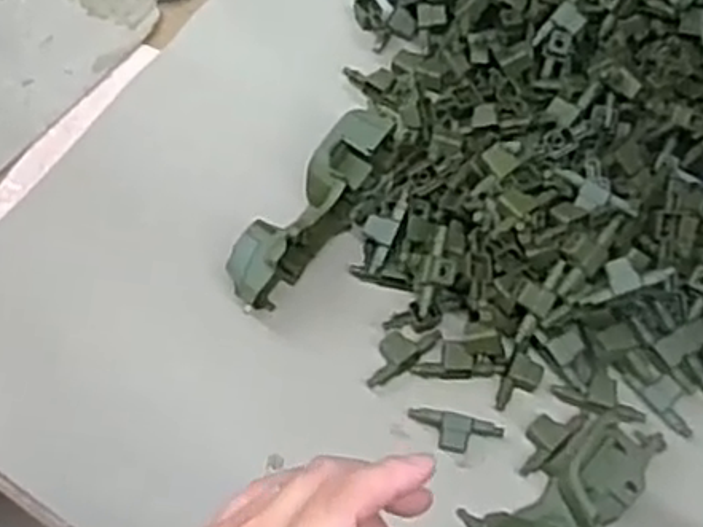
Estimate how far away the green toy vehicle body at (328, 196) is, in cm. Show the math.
Edges: (393, 116), (237, 299)
Real size ≈ 18.8 cm
Size in pixels = sqrt((393 - 237)^2 + (299 - 116)^2) = 240 px
Focal length ≈ 970 px
Distance from the camera = focal length * real size / size in pixels = 970 * 18.8 / 240 = 76.0 cm
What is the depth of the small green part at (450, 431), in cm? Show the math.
Edges: (408, 416), (503, 438)
Real size ≈ 7.1 cm
Size in pixels = sqrt((503 - 408)^2 + (438 - 416)^2) = 98 px
Distance from the camera = focal length * real size / size in pixels = 970 * 7.1 / 98 = 70.3 cm
